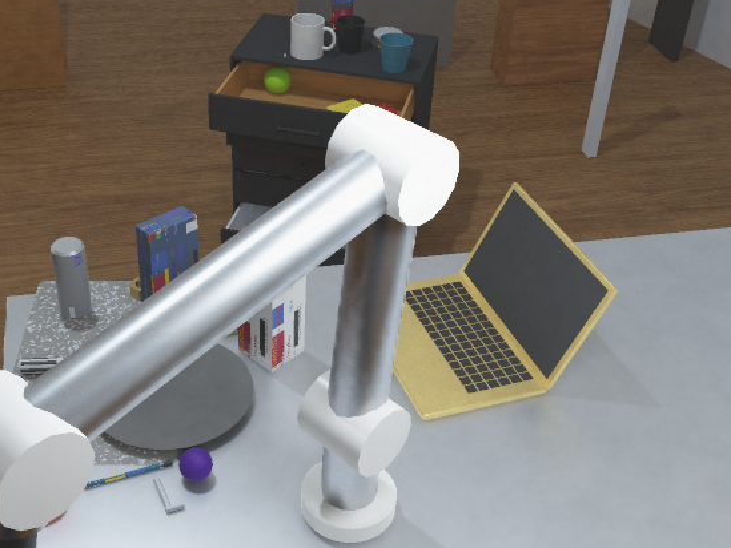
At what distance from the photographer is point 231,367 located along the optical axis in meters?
1.577

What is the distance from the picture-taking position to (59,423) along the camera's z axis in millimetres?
853

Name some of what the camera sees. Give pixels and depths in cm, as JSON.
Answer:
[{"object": "screwdriver", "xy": [36, 365], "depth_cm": 154.2}, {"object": "box", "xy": [165, 248], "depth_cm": 162.8}, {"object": "pen", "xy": [129, 474], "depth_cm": 139.8}, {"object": "laptop", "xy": [499, 315], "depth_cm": 170.6}]

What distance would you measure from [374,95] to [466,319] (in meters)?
1.277

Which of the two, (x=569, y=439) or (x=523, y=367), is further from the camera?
(x=523, y=367)

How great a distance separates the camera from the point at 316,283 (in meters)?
1.785

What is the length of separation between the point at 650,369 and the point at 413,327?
15.01 inches

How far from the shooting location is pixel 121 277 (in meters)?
2.889

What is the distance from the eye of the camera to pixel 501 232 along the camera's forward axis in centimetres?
174.3

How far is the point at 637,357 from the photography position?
5.507ft

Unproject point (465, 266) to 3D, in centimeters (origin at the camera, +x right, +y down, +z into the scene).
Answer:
(17.4, -1.3, 180.5)

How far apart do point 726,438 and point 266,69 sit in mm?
1757

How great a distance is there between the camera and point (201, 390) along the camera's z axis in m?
1.545

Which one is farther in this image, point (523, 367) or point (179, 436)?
point (523, 367)

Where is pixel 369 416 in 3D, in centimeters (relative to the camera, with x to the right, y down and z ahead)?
(0.5, 17.2, 123.4)

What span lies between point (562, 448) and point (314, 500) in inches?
15.24

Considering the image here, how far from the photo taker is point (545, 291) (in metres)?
1.628
